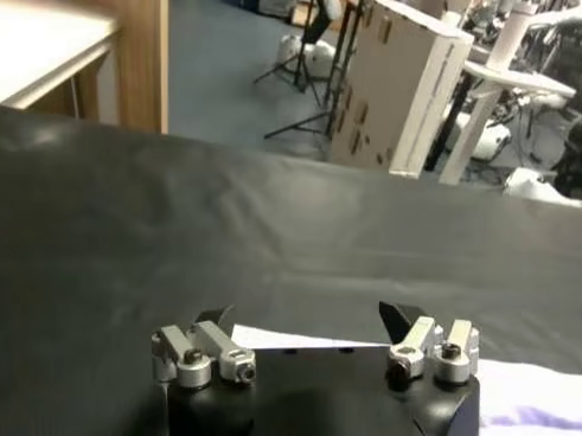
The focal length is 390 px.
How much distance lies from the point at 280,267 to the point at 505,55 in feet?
3.917

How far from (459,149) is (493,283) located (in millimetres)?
1248

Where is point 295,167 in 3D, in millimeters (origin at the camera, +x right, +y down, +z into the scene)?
(5, -57, 442)

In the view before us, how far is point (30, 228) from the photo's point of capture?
0.948 ft

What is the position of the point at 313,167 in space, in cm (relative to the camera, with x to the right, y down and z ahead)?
(2.6, -5.8, 45.1)

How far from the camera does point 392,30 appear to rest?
4.300ft

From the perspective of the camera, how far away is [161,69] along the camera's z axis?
0.867 meters

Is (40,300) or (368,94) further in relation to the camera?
(368,94)

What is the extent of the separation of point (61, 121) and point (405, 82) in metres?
1.031

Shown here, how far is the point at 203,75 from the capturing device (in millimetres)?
3075

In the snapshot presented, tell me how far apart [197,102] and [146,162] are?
2.394 m

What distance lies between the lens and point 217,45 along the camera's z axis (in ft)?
12.606

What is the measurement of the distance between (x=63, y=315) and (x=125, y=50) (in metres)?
0.847

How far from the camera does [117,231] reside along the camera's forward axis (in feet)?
1.004

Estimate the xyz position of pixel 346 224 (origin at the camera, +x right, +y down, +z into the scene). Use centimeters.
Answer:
(5.4, 0.6, 37.6)

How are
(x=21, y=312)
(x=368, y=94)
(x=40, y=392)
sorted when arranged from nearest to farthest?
1. (x=40, y=392)
2. (x=21, y=312)
3. (x=368, y=94)

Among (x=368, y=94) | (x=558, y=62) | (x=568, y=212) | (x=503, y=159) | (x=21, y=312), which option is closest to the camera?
(x=21, y=312)

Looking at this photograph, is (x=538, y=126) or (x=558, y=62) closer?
(x=538, y=126)

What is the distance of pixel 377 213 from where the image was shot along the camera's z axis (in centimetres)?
40.3

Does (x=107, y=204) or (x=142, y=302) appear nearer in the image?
(x=142, y=302)

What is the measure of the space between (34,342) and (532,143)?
12.811 feet

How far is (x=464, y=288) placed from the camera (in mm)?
336

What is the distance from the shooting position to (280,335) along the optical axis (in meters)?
0.257
